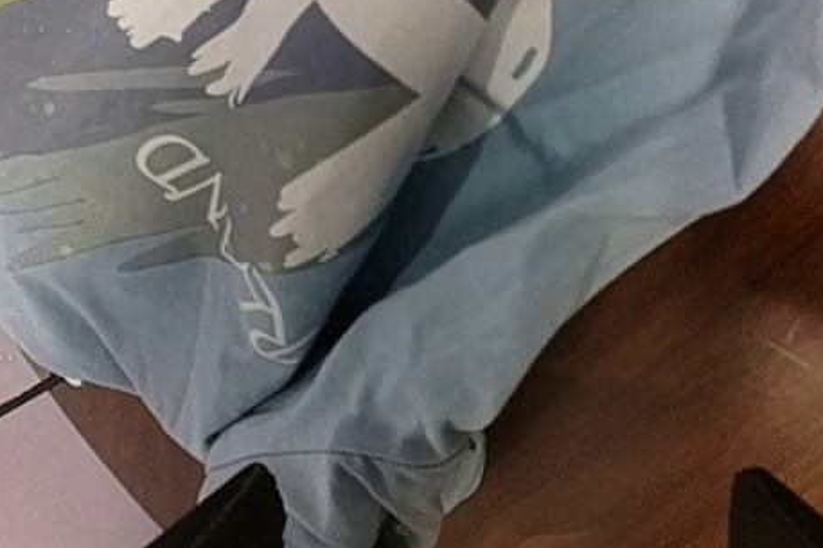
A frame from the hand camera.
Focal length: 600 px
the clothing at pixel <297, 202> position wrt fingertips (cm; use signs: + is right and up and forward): -4, +4, +4
